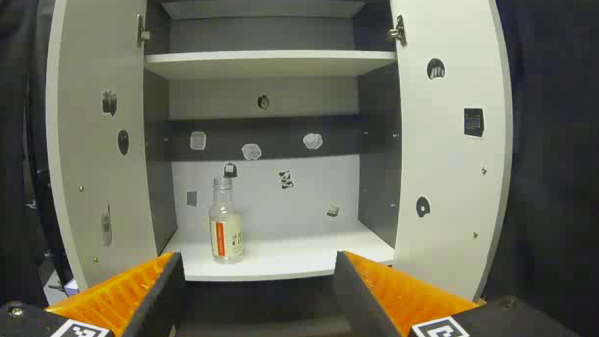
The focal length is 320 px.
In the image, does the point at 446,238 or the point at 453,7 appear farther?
the point at 446,238

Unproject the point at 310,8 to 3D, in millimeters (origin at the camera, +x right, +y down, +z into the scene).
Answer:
(35, -414, 641)

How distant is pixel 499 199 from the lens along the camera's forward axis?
31.4 centimetres

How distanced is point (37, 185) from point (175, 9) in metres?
0.715

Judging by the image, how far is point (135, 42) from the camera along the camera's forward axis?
41.0 cm

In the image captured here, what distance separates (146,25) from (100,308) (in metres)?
0.548

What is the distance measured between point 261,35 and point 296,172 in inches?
15.95

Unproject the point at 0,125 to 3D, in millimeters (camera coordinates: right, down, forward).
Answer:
(-786, -88, 550)

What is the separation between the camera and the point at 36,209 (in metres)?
0.716

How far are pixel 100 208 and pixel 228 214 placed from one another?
284 mm

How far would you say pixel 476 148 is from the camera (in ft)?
1.162

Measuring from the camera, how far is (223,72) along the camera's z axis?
636 mm

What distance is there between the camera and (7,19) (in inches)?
18.65

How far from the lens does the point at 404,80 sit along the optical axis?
1.689 feet

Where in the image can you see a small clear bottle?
(225, 221)

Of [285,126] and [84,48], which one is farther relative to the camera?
[285,126]

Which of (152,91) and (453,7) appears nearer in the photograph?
(453,7)

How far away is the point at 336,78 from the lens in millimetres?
774
